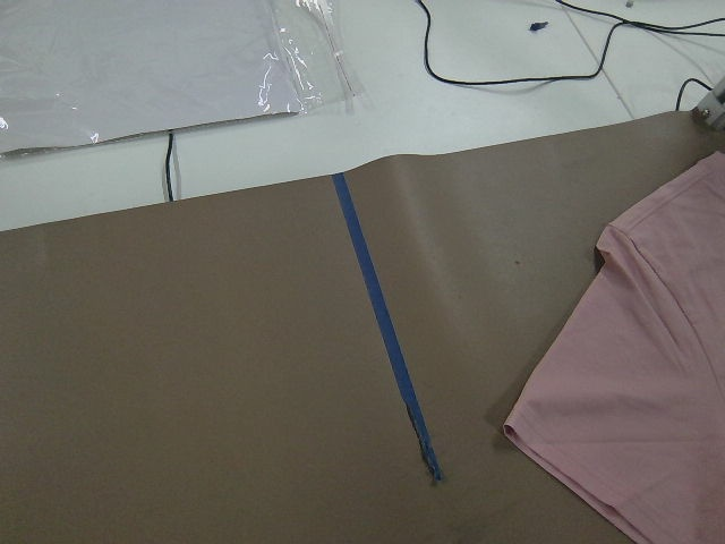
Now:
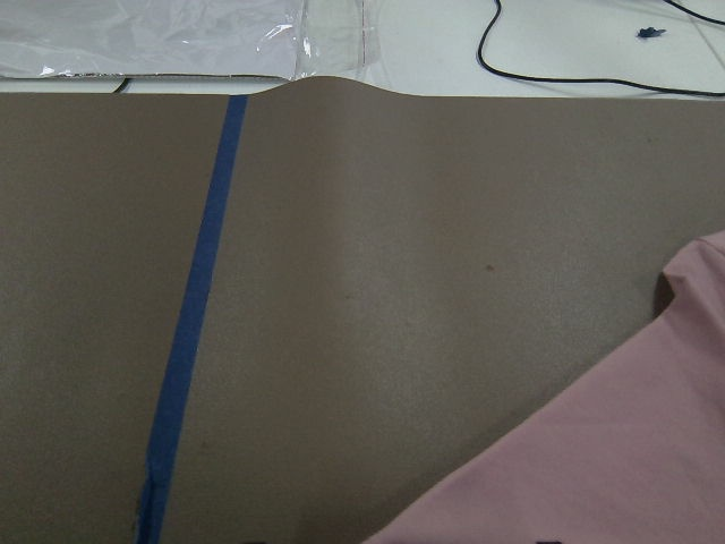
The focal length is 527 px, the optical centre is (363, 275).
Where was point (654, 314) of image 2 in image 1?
[596, 270]
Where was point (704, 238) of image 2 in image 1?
[611, 224]
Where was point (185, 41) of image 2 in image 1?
[200, 88]
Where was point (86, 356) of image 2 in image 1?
[345, 358]
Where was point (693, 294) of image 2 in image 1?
[611, 256]
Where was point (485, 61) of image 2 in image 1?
[433, 71]
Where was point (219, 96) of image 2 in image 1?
[325, 177]
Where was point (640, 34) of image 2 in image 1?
[531, 28]
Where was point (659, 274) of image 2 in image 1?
[594, 247]
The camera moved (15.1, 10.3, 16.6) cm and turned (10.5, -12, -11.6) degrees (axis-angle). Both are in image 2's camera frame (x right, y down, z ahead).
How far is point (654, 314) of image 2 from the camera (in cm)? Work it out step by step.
Match in image 1: (596, 270)
Lens distortion: small
Without the rotation = (596, 270) rotated by (-10.5, 12, 11.6) degrees = (737, 440)
Disparity in y = 440 - 314 = 126 px
Pixels from centre = 440 - 275 = 165 px
Depth = (focal length · move down - pixels from centre · move ahead) / disparity = (527 · 10.3 - 165 · 16.6) / 126 = (5428.1 - 2739) / 126 = 2689.1 / 126 = 21.3 cm
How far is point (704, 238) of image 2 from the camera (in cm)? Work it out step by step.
Match in image 1: (611, 224)
Lens distortion: small
Without the rotation = (611, 224) rotated by (-10.5, 12, 11.6) degrees = (761, 391)
Disparity in y = 391 - 238 = 153 px
Pixels from centre = 391 - 275 = 116 px
Depth = (focal length · move down - pixels from centre · move ahead) / disparity = (527 · 10.3 - 116 · 16.6) / 153 = (5428.1 - 1925.6) / 153 = 3502.5 / 153 = 22.9 cm
